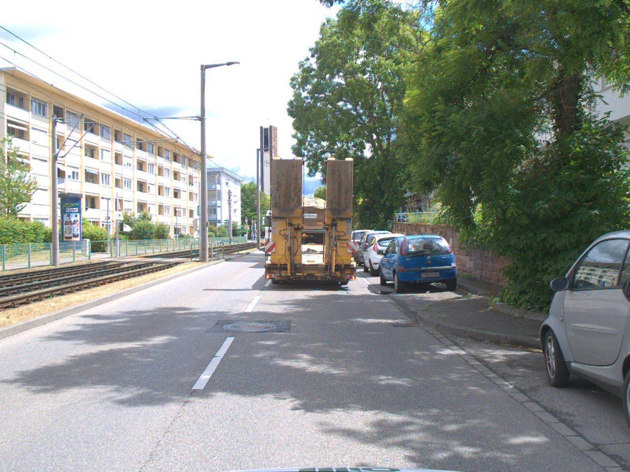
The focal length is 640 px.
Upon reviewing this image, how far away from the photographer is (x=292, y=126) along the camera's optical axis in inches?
1779

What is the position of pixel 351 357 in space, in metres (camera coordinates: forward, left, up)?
(8.00, -0.46, -1.45)

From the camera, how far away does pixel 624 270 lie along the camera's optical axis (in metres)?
5.22

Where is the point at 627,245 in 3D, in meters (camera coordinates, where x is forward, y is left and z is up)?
(5.36, -2.63, -0.08)

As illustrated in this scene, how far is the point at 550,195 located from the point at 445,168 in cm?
157

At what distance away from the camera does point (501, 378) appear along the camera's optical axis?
6.85 m

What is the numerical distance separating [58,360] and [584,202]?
7015 mm

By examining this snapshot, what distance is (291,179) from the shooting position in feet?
56.1

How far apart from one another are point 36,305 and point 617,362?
1308 centimetres

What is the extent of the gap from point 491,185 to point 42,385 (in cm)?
647

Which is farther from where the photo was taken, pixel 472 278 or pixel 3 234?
pixel 3 234

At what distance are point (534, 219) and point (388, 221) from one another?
104ft

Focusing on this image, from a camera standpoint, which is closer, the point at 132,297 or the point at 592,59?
the point at 592,59

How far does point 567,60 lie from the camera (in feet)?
21.9

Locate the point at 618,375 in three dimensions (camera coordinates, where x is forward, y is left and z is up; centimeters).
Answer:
(530, -253, -111)

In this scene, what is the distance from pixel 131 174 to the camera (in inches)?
3141

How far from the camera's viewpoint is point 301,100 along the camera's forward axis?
37.6 meters

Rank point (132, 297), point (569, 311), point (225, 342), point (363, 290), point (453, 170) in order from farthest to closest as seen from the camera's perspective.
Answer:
point (363, 290) → point (132, 297) → point (453, 170) → point (225, 342) → point (569, 311)

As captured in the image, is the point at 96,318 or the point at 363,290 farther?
the point at 363,290

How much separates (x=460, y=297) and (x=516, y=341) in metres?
5.04

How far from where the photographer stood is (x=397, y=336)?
9.66 metres

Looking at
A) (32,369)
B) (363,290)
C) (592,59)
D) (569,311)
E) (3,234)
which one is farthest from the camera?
(3,234)

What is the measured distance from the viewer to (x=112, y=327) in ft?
33.6
